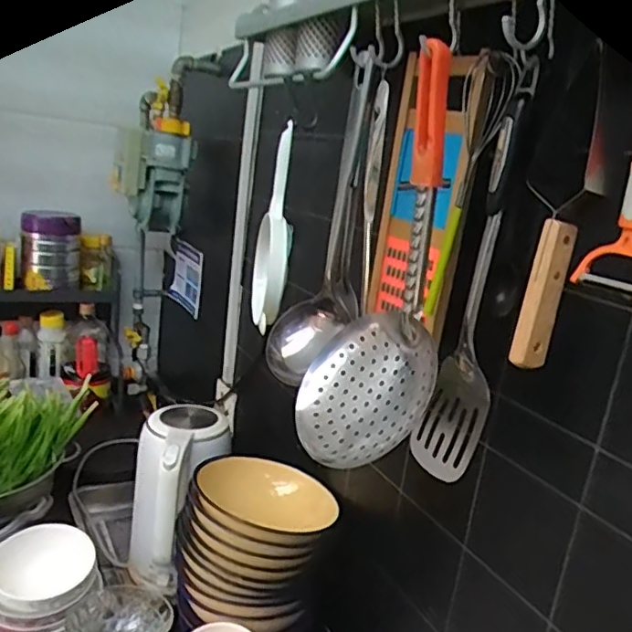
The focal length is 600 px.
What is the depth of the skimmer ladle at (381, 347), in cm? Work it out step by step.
Opposite edges: (449, 53), (306, 453)
Real size ~ 34.8 cm
Size in pixels = sqrt((449 - 306)**2 + (453 - 53)**2) = 425 px
Depth = focal length * real size / size in pixels = 600 * 34.8 / 425 = 49.1 cm
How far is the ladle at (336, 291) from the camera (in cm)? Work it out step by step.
Opposite edges: (375, 52), (277, 379)
Real size ~ 32.1 cm
Size in pixels = sqrt((375 - 277)**2 + (379 - 52)**2) = 341 px
Depth = focal length * real size / size in pixels = 600 * 32.1 / 341 = 56.5 cm
